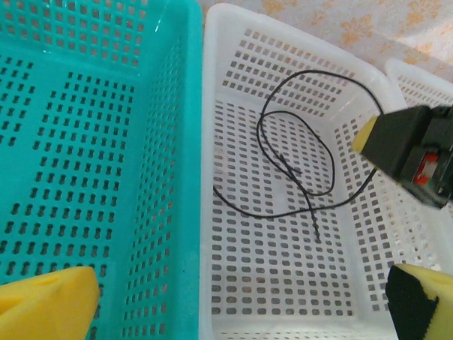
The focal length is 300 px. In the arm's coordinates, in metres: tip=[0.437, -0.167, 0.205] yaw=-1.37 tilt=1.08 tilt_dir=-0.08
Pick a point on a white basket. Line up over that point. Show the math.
White basket: at (280, 290)
Where the gripper would land: (172, 308)
Offset right in the image ≈ 0.134 m
Offset up in the image ≈ 0.034 m
Image right, in the arm's axes = (cos(yaw), sin(yaw)) = (cos(-1.37), sin(-1.37)) = (0.199, -0.980)
Image up, in the arm's axes = (-sin(yaw), cos(yaw)) = (0.980, 0.199)
Move = offset right × image right + offset up × image up = 0.134 × (0.199, -0.980) + 0.034 × (0.980, 0.199) = (0.060, -0.125) m
Target = tip + move = (0.437, -0.167) + (0.060, -0.125) = (0.497, -0.292) m
Distance to move = √(0.060² + (-0.125)²) = 0.139 m
Lined up before the move (within 0.02 m)? 0.139 ≥ 0.02, so no
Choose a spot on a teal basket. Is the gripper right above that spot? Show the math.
Teal basket: at (100, 67)
Where the gripper would land: (172, 308)
Offset right in the image ≈ -0.085 m
Offset up in the image ≈ 0.247 m
Image right, in the arm's axes = (cos(yaw), sin(yaw)) = (cos(-1.37), sin(-1.37)) = (0.199, -0.980)
Image up, in the arm's axes = (-sin(yaw), cos(yaw)) = (0.980, 0.199)
Move = offset right × image right + offset up × image up = -0.085 × (0.199, -0.980) + 0.247 × (0.980, 0.199) = (0.225, 0.132) m
Target = tip + move = (0.437, -0.167) + (0.225, 0.132) = (0.662, -0.035) m
Distance to move = √(0.225² + 0.132²) = 0.261 m
Lined up (within 0.02 m)? 0.261 ≥ 0.02, so no
